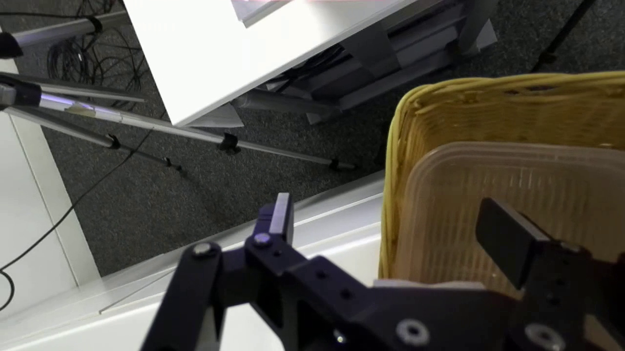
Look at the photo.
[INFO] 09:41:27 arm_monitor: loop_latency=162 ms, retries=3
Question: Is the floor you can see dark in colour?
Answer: Yes, the floor is dark grey.

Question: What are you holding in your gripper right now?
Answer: I don't appear to be holding anything in my gripper.

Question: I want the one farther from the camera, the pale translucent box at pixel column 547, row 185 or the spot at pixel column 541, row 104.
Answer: pale translucent box at pixel column 547, row 185

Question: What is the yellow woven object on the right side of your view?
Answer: It is a wicker-style basket.

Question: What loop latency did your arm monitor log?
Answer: The logged loop latency was 162 ms.

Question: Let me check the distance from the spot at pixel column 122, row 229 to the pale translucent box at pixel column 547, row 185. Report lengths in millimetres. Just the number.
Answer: 1763

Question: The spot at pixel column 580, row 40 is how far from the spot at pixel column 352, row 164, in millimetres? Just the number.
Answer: 722

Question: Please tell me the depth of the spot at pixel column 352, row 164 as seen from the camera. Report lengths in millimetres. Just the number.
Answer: 1149

